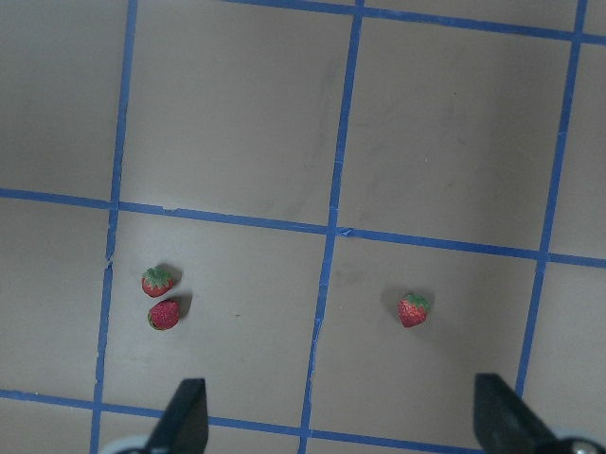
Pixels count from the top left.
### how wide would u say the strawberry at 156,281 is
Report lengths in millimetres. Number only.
30

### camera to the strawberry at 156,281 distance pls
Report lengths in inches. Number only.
18.5

